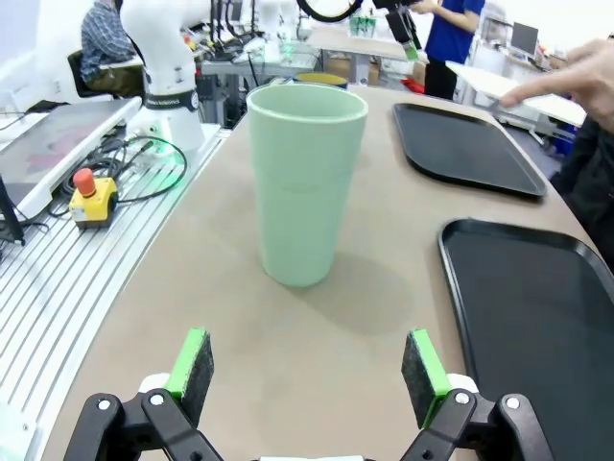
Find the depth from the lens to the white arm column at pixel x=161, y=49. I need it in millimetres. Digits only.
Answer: 600
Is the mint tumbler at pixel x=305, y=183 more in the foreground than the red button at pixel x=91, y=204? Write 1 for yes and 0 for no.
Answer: 1
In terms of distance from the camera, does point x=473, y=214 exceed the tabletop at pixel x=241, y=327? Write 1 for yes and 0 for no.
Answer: 1
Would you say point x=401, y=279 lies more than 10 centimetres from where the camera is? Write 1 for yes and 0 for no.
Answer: 1
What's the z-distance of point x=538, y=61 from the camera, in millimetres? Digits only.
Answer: 3029
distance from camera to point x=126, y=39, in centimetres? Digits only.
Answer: 178.2
